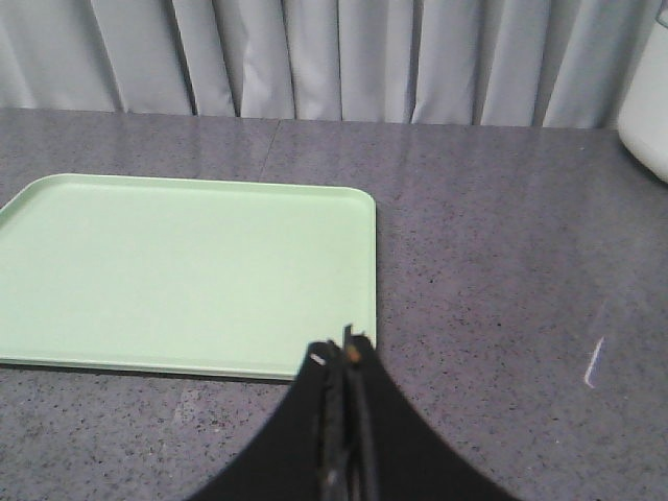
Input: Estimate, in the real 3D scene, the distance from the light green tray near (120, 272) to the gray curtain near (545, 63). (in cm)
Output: 59.0
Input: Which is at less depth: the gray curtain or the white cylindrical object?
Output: white cylindrical object
